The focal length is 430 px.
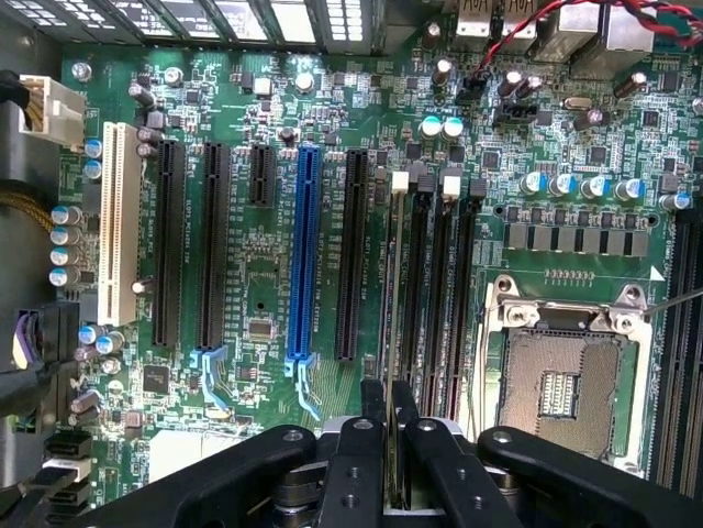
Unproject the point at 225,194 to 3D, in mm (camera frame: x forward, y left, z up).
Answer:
(190, 55, 33)

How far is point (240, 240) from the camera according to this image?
7.65 inches

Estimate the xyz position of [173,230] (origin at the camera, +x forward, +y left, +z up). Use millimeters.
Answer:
(190, 78, 17)

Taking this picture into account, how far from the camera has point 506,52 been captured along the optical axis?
18.2 centimetres

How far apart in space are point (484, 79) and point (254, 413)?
173 mm

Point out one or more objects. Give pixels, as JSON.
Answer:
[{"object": "ram", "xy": [387, 472]}]

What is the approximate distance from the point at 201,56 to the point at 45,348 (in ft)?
0.46

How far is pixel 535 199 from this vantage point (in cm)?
18.8

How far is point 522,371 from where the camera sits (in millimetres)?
191

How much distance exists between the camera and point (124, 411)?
20.1 cm

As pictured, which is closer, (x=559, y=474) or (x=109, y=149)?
(x=559, y=474)

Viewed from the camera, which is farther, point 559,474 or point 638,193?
point 638,193

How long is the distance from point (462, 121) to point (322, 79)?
64 mm

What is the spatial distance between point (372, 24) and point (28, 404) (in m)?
0.18

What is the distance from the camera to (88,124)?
19.3cm

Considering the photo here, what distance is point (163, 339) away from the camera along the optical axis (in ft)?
0.62

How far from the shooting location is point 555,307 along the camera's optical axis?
0.615ft

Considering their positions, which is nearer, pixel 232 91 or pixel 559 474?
pixel 559 474
